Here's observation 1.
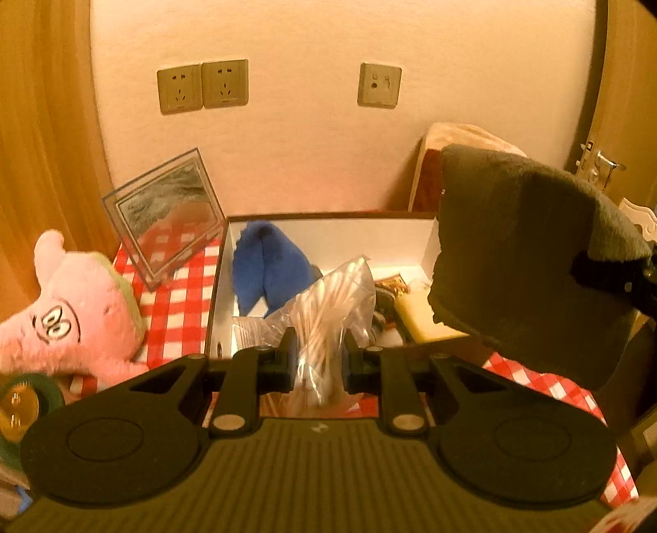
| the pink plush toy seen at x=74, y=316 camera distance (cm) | 25.5 |
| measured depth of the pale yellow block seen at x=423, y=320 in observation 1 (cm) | 39.4 |
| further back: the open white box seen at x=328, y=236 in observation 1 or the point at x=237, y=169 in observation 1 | point at x=237, y=169 in observation 1 |
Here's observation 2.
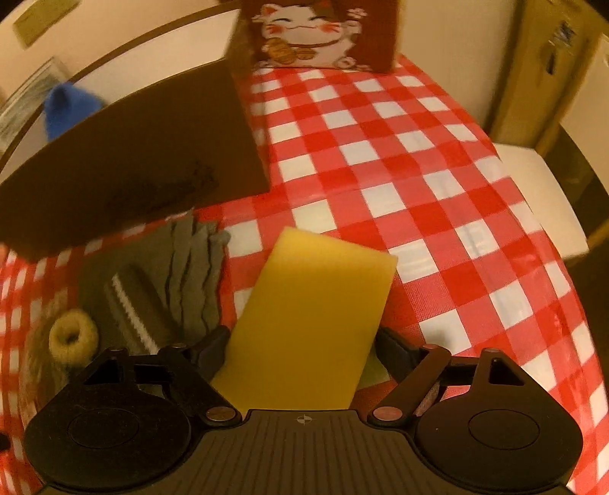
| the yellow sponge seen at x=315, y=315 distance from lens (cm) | 12.7 |
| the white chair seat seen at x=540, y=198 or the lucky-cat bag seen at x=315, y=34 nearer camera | lucky-cat bag |
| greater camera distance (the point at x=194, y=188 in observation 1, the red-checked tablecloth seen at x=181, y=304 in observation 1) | point at x=194, y=188 in observation 1 |
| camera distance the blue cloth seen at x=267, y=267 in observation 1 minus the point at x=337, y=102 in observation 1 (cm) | -10.3 |
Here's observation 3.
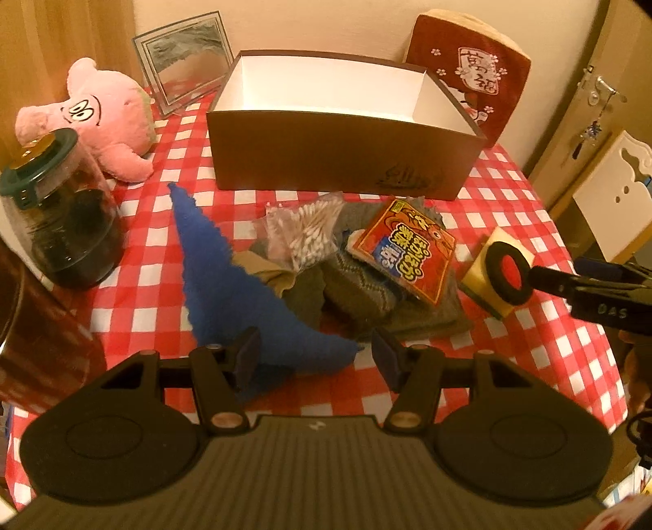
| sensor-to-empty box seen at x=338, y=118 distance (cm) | 30.5 |
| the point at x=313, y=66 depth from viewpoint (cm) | 45.8 |
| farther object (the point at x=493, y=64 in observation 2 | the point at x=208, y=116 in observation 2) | point at x=493, y=64 in observation 2 |
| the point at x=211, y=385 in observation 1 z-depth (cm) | 8.7 |
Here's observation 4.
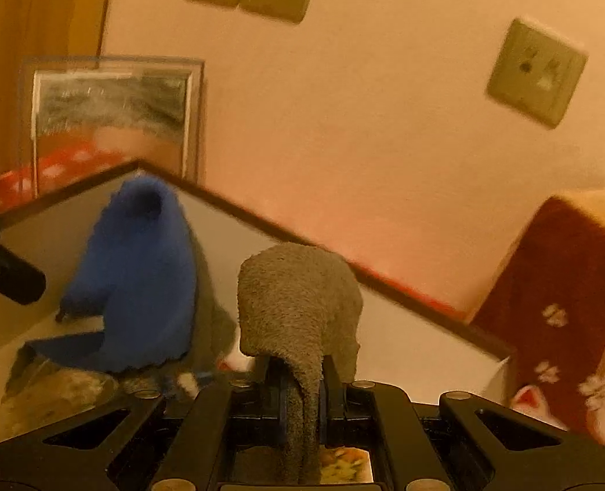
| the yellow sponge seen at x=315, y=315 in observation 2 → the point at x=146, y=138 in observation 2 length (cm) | 15.2 |
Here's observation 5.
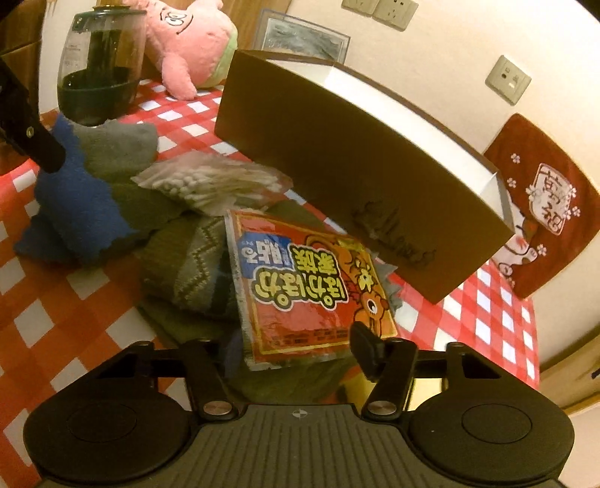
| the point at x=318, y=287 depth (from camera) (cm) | 18.7 |
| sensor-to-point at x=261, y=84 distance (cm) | 25.3 |
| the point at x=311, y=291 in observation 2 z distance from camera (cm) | 13.3 |
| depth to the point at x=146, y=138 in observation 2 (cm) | 15.2 |
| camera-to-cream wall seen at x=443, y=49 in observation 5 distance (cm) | 42.6 |
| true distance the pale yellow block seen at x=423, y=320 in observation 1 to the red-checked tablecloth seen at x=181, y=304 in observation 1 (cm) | 36.5 |
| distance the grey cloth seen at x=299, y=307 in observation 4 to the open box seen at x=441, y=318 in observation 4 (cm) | 19.2 |
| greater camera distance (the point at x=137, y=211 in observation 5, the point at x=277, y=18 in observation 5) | point at x=277, y=18 in observation 5 |
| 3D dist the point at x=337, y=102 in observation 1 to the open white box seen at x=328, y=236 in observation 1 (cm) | 27.6 |
